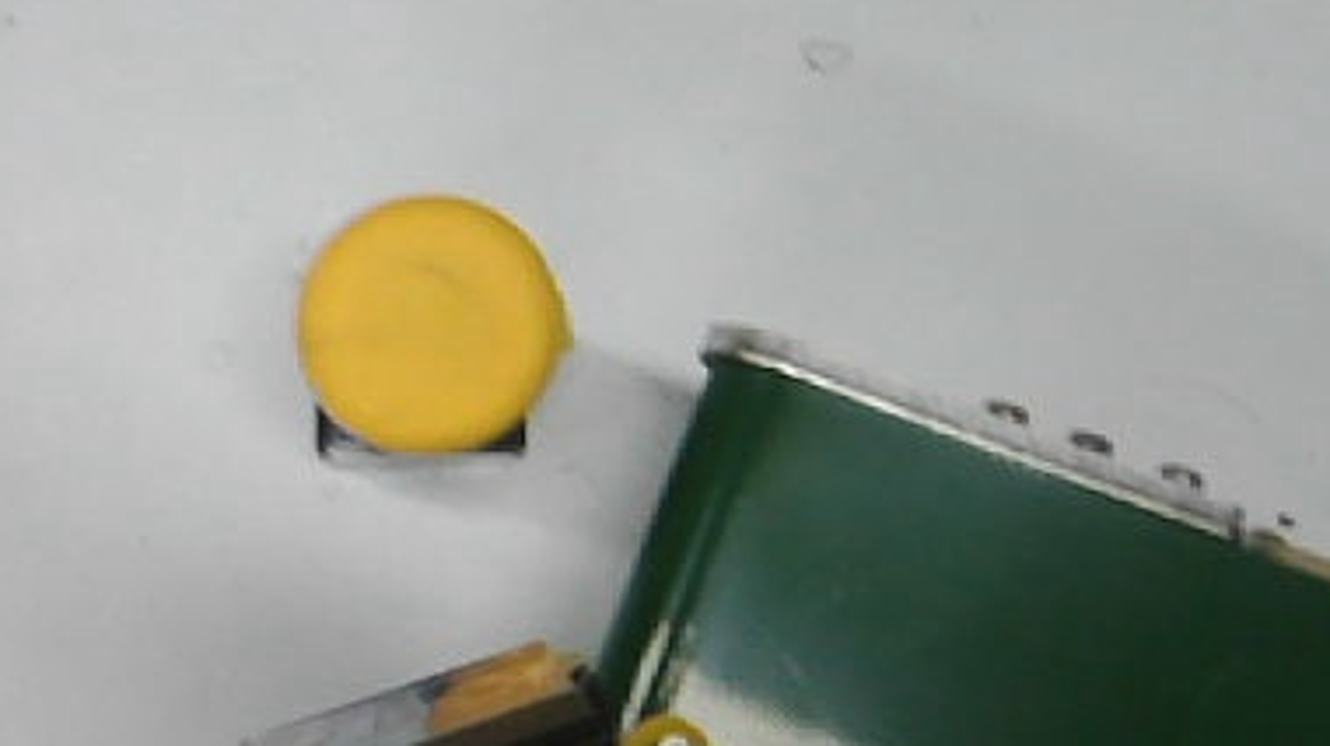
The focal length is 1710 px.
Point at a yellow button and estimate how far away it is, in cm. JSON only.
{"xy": [435, 330], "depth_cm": 24.5}
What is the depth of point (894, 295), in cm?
32.6
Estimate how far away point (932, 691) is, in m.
0.25
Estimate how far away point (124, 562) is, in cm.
31.4
